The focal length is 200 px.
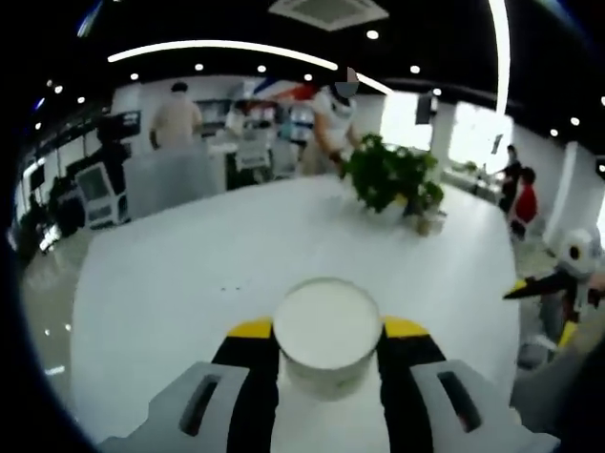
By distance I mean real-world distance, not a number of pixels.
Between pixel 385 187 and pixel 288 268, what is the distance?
0.394 m

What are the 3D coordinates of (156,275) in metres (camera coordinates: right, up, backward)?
(-0.375, -0.118, -0.410)

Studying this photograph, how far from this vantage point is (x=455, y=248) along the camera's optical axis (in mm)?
569

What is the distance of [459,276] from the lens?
0.438 m

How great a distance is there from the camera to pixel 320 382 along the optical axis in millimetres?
84

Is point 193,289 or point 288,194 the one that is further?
point 288,194

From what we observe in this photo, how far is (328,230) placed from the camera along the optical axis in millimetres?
645

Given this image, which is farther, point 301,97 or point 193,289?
point 301,97

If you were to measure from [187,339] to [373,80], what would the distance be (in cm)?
595.4

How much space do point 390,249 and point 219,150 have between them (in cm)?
258.1

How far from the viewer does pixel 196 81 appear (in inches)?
128.60

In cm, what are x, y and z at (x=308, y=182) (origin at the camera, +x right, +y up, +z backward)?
(3.3, 24.4, -111.3)

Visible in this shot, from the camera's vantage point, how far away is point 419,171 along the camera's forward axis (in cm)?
55.2

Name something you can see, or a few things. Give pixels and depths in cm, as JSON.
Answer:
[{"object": "paper cup", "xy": [326, 326], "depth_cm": 8.5}, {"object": "leafy potted plant", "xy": [389, 175], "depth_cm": 54.6}, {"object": "big table", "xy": [187, 274], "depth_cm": 42.8}]

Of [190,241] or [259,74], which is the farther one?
[259,74]

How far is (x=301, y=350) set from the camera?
79 mm

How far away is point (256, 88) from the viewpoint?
4.198 m

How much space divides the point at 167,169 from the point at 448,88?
5271 mm
